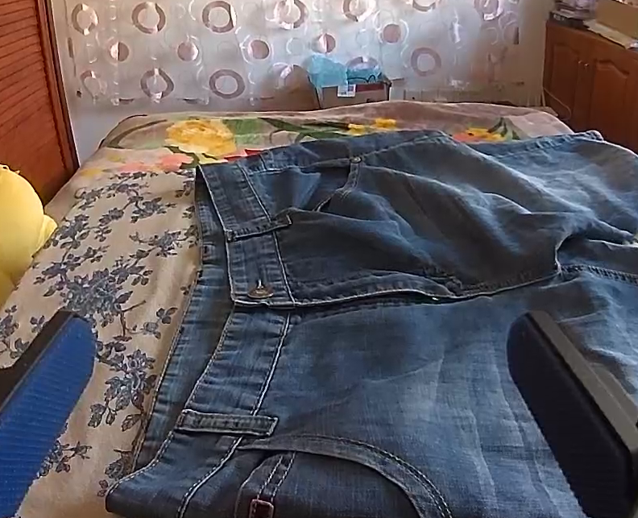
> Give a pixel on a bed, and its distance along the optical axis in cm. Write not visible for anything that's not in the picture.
x=119, y=284, 37.2 centimetres
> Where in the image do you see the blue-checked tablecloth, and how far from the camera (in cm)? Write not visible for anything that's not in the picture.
not visible
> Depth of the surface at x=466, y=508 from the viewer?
about 18.2 centimetres
